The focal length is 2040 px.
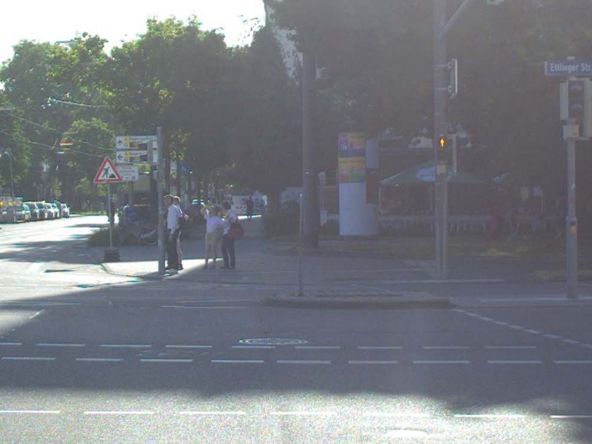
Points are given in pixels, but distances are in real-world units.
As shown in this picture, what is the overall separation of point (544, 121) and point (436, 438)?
126ft

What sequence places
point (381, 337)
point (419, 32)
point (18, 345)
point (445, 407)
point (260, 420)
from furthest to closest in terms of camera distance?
point (419, 32), point (381, 337), point (18, 345), point (445, 407), point (260, 420)

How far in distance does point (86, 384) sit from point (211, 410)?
2.49 m

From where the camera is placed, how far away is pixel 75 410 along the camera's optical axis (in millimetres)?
15844

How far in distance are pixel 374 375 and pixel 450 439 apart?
504cm

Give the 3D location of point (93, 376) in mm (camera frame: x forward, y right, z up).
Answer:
(18882, -1871, -1424)

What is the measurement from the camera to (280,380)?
730 inches

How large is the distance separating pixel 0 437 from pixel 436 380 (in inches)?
234

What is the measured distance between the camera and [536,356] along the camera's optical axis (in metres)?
21.6

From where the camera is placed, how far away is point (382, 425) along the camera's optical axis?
593 inches

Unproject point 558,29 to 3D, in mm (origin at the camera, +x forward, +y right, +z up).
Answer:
(47809, 6127, 4463)

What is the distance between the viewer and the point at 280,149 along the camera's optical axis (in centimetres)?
7649

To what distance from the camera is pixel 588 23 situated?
156 feet

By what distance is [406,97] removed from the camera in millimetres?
49673

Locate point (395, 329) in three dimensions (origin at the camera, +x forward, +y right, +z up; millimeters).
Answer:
(25299, 1236, -1319)

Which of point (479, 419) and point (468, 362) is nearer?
point (479, 419)

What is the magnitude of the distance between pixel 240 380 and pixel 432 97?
31518 millimetres

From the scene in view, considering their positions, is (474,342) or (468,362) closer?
(468,362)

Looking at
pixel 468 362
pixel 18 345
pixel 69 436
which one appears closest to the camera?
pixel 69 436

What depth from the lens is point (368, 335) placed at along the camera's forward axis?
24380 mm

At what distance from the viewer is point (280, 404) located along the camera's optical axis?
16461mm

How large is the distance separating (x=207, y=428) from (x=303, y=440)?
3.27 feet

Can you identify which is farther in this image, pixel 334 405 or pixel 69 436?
pixel 334 405
